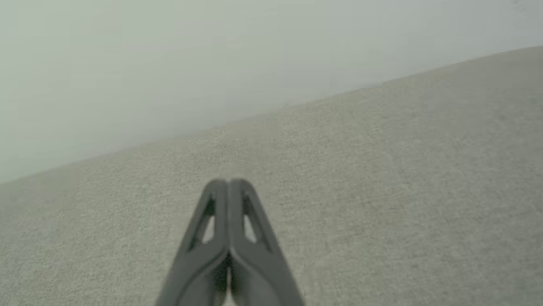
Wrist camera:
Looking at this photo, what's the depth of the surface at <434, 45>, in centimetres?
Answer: 63.0 centimetres
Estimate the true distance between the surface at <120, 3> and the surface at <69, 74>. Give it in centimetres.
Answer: 14.7 centimetres
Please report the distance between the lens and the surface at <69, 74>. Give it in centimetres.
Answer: 61.2 centimetres
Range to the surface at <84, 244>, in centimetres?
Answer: 31.6 centimetres
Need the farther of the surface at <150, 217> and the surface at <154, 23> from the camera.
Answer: the surface at <154, 23>
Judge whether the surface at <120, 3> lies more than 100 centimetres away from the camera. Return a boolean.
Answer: false
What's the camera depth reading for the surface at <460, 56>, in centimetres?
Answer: 64.1 centimetres
